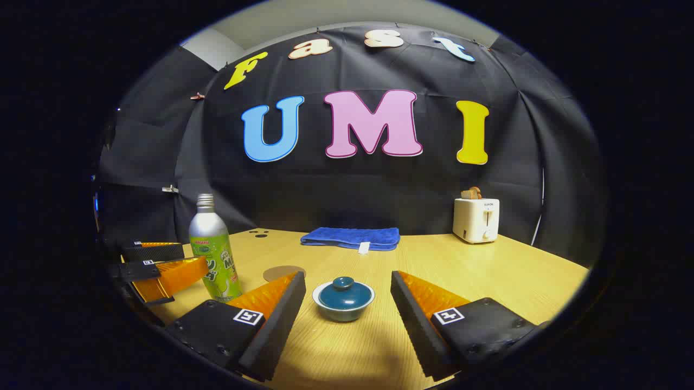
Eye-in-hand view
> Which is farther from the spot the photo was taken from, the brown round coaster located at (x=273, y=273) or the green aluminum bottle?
the brown round coaster
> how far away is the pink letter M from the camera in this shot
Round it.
22 inches
